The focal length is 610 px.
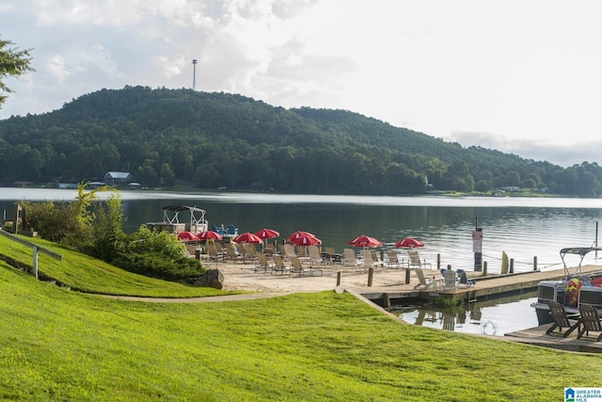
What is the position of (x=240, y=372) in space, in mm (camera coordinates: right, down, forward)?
(-774, 2185, 7746)

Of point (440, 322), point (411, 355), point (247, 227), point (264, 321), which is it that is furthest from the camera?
point (247, 227)

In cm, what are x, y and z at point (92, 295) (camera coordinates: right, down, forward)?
(-446, 201, 1298)

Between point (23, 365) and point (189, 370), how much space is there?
194cm

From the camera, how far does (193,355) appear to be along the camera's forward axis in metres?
8.26

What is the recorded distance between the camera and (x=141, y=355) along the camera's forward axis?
7.45 m

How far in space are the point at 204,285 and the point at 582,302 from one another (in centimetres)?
1050

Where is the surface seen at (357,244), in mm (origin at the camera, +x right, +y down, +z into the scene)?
(2560, 1946, 27297)

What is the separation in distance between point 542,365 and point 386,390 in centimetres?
318

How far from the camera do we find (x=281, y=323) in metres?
12.7

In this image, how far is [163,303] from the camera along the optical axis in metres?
13.4

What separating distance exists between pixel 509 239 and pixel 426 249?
1251 cm

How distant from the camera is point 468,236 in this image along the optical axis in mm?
52188

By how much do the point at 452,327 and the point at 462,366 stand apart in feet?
29.2

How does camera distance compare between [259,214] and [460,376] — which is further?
[259,214]

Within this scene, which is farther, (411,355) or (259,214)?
(259,214)

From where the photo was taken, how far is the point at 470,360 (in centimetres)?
1005

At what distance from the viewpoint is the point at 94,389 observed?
5.92 m

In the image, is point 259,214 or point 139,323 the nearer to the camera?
point 139,323

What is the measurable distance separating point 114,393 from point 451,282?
56.7 feet

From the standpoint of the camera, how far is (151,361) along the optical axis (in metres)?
7.25

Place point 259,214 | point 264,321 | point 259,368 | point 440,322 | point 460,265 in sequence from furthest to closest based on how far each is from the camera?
point 259,214, point 460,265, point 440,322, point 264,321, point 259,368

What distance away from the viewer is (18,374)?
19.0 feet
